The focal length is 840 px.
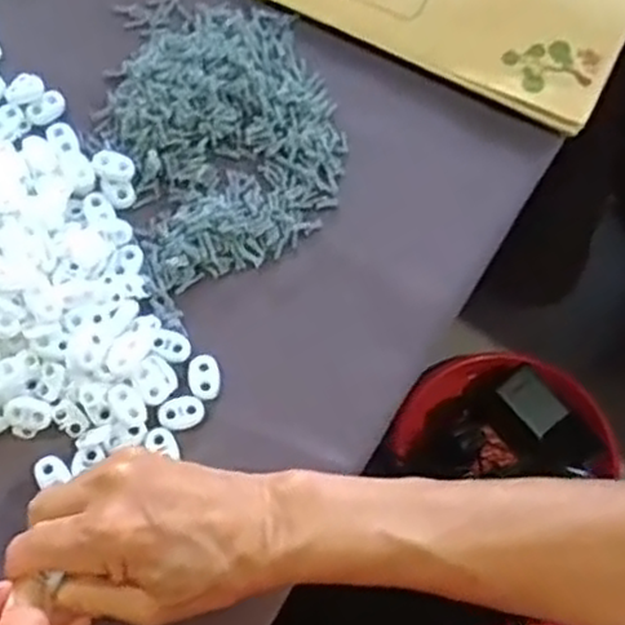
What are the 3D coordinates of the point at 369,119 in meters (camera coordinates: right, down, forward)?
(0.031, -0.105, 0.479)

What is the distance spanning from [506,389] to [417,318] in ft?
1.643

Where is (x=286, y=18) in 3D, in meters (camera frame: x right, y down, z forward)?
(-0.016, -0.166, 0.497)

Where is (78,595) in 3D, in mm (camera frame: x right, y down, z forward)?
(-101, 122, 344)

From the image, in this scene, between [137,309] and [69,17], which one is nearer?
[137,309]

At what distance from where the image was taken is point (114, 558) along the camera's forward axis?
316 mm

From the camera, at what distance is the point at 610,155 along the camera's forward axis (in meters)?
0.765

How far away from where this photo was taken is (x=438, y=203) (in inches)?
18.51

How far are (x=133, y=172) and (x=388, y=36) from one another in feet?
0.540

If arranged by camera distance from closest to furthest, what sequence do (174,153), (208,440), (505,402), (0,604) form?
(0,604), (208,440), (174,153), (505,402)

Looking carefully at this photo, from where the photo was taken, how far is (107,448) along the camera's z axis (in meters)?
0.396

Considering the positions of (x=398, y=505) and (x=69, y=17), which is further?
(x=69, y=17)

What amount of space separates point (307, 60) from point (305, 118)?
39 millimetres

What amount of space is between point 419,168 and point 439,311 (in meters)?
0.082

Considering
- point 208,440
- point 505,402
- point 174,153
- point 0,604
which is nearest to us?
point 0,604

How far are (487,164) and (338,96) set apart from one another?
0.091 m

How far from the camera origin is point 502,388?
0.921 metres

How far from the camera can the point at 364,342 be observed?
1.449ft

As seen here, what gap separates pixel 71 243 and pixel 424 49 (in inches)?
8.89

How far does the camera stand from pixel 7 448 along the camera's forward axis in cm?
39.6

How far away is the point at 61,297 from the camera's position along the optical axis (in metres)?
0.411

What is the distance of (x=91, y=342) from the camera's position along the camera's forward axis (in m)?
0.406

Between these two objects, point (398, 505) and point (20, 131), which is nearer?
point (398, 505)
